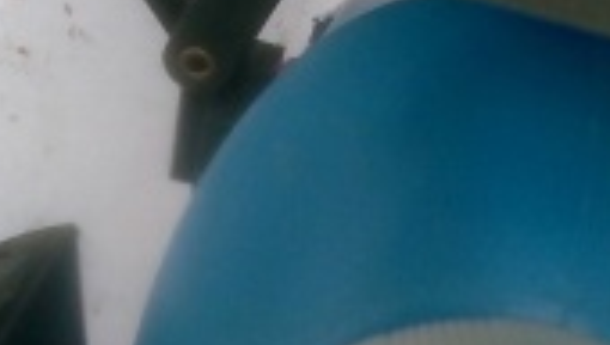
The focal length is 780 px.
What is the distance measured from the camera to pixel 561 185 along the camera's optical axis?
0.07 meters

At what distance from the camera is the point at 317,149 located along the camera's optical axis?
7.4 cm

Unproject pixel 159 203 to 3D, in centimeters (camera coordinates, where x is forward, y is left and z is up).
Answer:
(33.5, 6.3, -1.3)

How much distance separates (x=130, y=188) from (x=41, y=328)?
0.805 ft

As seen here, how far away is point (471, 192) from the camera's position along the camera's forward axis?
0.07m

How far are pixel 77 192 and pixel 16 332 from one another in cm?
25.7

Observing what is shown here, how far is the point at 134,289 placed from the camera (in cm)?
34.2

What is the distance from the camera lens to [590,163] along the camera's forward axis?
72 millimetres

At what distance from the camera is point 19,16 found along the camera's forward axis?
319mm

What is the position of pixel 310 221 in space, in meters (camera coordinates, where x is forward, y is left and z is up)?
(0.071, 0.000, -0.004)

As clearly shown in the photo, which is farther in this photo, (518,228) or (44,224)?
(44,224)

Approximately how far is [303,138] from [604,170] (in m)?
0.03

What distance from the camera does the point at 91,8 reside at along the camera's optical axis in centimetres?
31.9

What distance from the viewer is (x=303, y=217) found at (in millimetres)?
72

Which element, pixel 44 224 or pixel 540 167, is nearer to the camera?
pixel 540 167

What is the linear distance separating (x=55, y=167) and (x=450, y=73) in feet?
0.93
